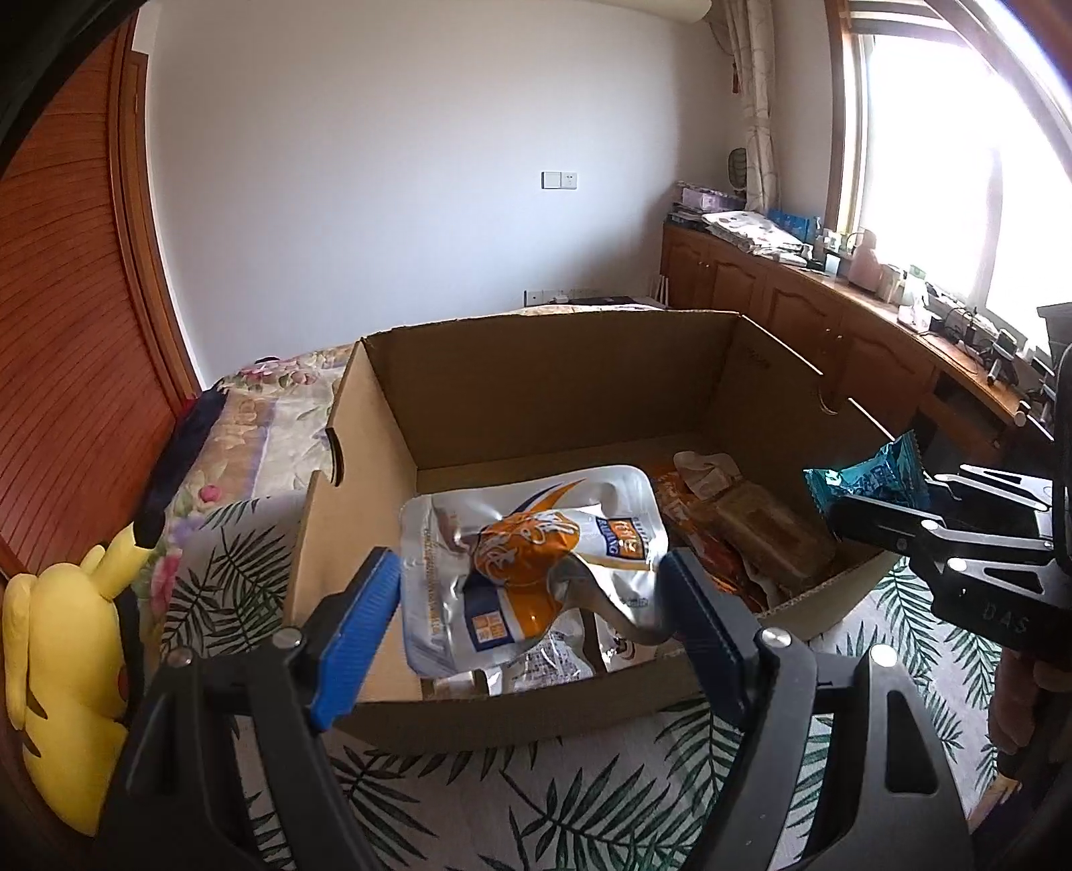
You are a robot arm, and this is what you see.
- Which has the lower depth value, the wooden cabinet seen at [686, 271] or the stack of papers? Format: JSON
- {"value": "stack of papers"}
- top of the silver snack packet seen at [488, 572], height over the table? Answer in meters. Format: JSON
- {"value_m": 0.142}
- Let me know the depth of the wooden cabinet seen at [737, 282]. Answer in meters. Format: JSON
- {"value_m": 1.510}
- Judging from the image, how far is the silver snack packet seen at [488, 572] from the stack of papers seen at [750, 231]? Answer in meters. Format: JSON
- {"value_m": 1.803}
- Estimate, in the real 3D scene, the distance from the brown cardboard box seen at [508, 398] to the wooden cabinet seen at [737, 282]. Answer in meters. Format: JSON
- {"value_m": 1.634}
